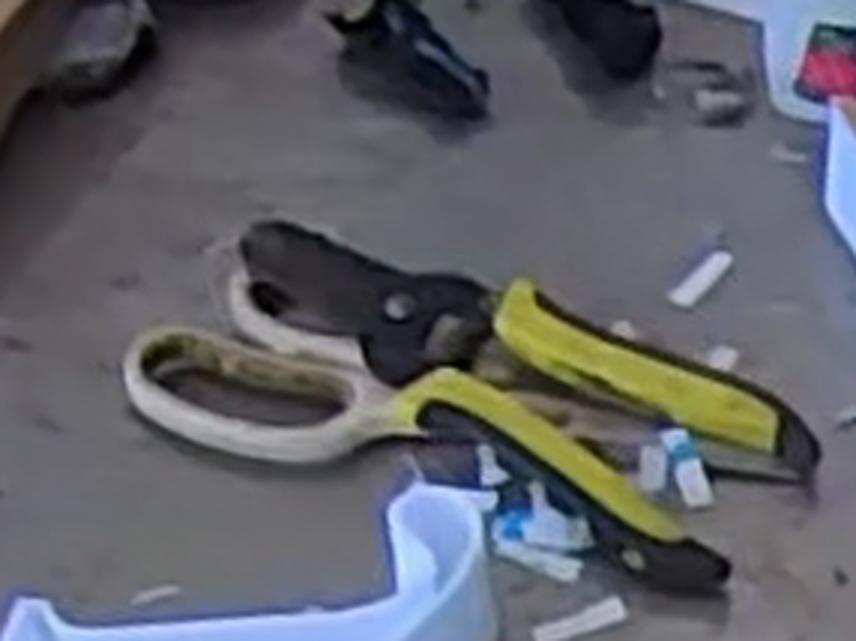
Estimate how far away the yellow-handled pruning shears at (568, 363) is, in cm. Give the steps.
Opposite edges: (239, 268), (820, 440)
Real size parallel to the image plane: about 17.1 cm
Size in the image = sqrt((820 - 239)^2 + (440 - 268)^2) = 606 px
Focal length: about 2390 px
Distance from the camera = focal length * real size / size in the image = 2390 * 17.1 / 606 = 67.4 cm
